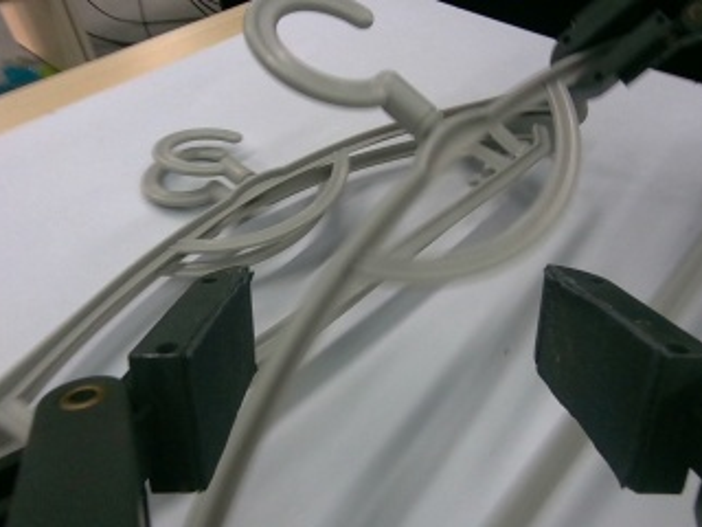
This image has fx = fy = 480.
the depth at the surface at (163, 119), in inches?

~14.5 inches

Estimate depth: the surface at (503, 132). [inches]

~12.1 inches

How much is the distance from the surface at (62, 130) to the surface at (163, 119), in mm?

~73 millimetres

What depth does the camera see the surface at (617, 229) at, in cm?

~29.8 centimetres

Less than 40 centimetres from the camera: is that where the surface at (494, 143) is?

Yes

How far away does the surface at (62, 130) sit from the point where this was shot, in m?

~0.356 metres

